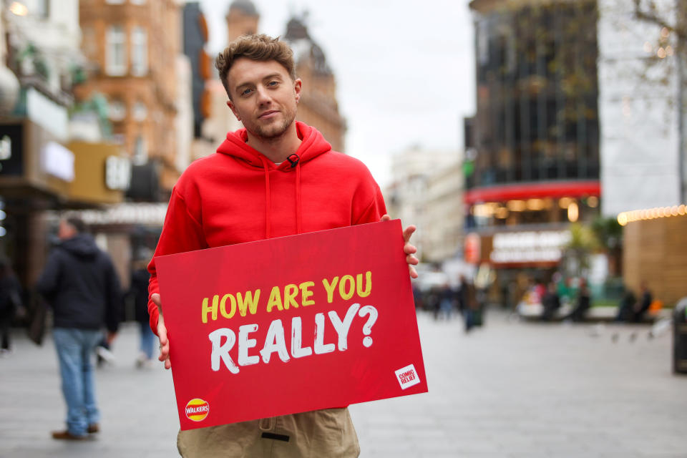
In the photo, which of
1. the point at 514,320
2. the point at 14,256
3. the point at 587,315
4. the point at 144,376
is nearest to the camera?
the point at 144,376

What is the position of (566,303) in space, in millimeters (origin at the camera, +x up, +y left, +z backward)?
(-2993, -9008, -35031)

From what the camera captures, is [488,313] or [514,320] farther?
[488,313]

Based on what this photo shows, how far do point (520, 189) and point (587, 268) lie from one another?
18.2 metres

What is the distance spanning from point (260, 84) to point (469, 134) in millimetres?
73380

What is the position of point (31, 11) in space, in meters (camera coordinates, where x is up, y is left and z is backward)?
(5.48, 7.88, -21.88)

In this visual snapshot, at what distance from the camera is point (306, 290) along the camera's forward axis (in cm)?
303

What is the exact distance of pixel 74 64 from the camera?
80.6ft

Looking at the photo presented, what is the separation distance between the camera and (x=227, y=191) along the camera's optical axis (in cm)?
307

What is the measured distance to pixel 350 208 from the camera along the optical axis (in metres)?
3.13

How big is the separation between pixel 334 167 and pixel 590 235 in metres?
40.6

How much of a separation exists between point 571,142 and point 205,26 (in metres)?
28.5

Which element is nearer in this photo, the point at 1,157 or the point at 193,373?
the point at 193,373

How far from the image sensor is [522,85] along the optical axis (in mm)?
58812

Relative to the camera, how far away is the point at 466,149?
75625 millimetres

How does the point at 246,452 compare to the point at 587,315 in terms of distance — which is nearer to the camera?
the point at 246,452

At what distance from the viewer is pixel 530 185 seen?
5766 cm

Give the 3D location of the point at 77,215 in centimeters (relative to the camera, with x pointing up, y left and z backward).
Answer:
(13, 265, -863)

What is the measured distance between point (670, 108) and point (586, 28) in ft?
8.18

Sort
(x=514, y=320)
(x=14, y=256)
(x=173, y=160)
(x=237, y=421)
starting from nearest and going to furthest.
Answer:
(x=237, y=421)
(x=14, y=256)
(x=514, y=320)
(x=173, y=160)

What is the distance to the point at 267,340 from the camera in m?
3.00

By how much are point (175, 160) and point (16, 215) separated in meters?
26.8

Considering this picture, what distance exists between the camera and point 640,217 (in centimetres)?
3030
